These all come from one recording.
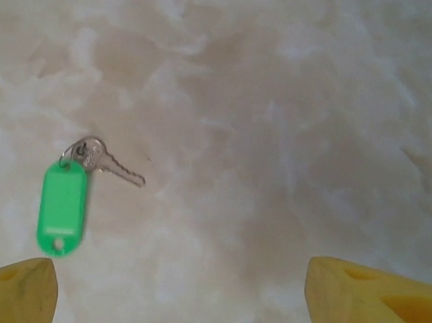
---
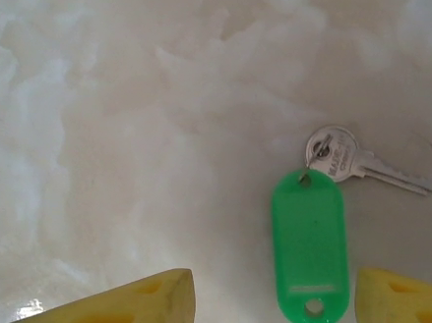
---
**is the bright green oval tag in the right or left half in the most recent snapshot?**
right

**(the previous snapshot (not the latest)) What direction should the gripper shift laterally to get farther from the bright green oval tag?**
right

